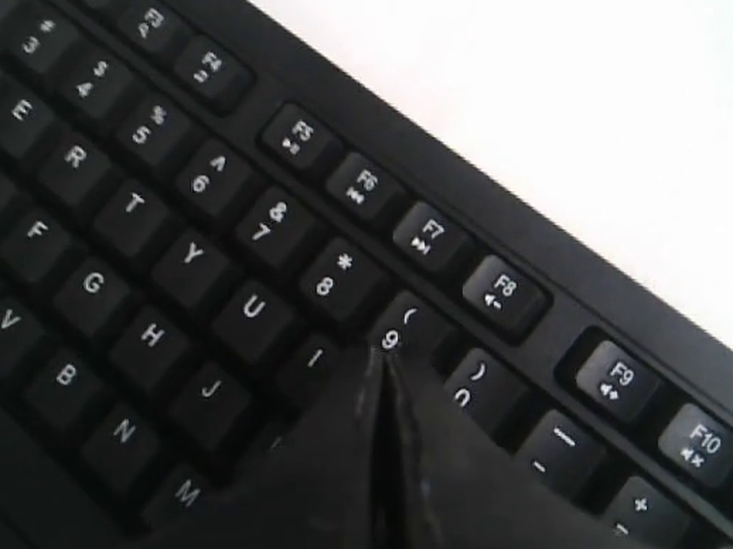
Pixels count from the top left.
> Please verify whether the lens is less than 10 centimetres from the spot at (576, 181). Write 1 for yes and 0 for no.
0
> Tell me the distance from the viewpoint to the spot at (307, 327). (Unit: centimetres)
Depth: 15.2 centimetres.
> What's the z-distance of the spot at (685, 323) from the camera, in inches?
Roughly 5.7 inches.
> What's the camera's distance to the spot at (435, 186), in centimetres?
Roughly 15.4 centimetres.
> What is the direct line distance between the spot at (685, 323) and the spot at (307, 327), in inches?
That's roughly 3.1 inches.
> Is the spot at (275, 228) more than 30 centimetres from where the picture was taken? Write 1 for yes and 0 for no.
0
